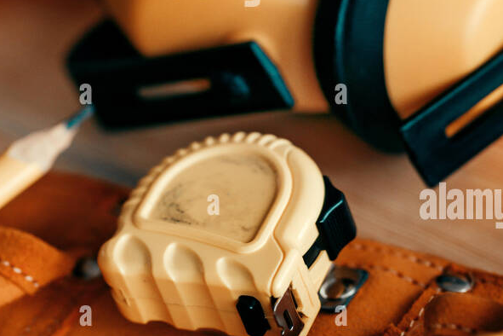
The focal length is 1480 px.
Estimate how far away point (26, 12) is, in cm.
62.6
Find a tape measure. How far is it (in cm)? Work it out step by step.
Position in the image: (228, 239)
Opposite edges: (103, 272), (349, 210)
Size in the image = √((349 - 103)² + (272 - 210)²) = 254 px
True size ≈ 7.2 cm
Distance = focal length × true size / size in the image = 1480 × 7.2 / 254 = 42.0 cm
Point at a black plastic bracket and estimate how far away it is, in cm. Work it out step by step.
Position in the image: (174, 80)
Opposite edges: (70, 70), (287, 89)
Size in the image = √((287 - 70)² + (89 - 70)²) = 218 px
True size ≈ 7.4 cm
Distance = focal length × true size / size in the image = 1480 × 7.4 / 218 = 50.2 cm
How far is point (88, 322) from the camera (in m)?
0.452
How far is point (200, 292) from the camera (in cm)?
41.6
